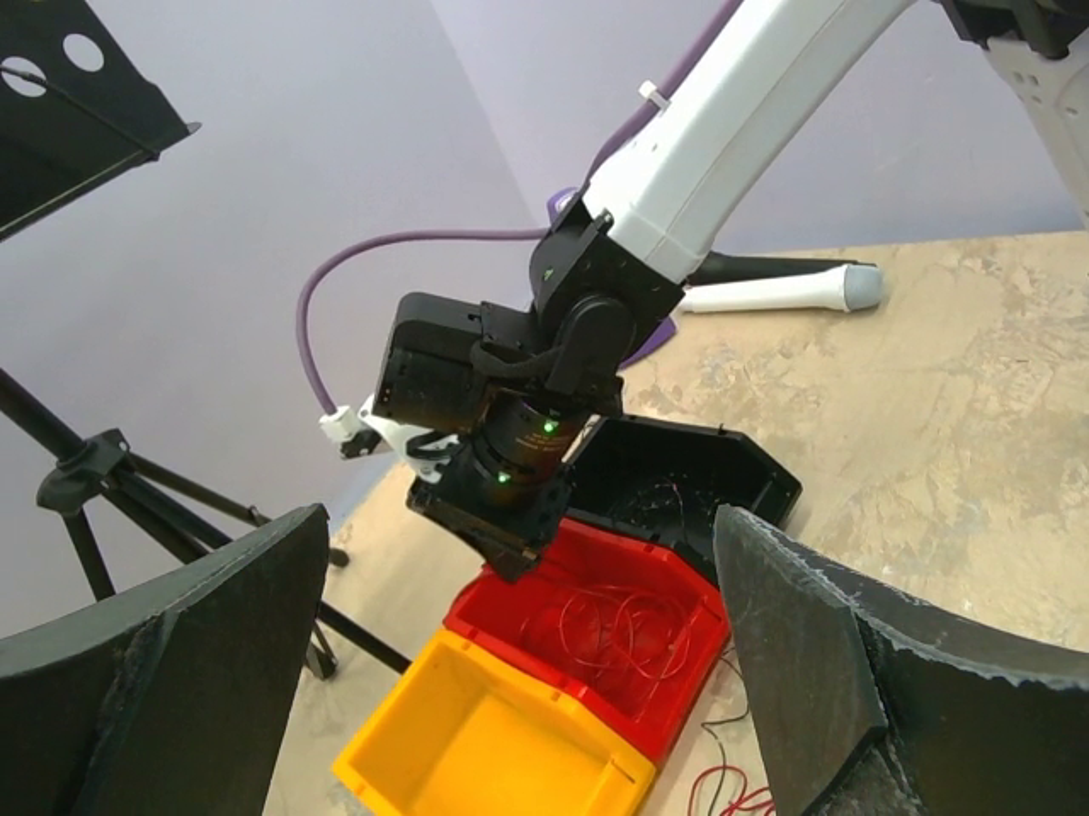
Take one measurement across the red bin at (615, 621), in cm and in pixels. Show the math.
True size ≈ 11.9 cm
Edge pixels: (555, 688), (649, 544)
Apparent size = √((649 - 555)² + (688 - 544)²) = 172 px
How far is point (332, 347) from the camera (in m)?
0.810
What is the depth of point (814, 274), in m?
0.715
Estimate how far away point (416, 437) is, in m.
0.423
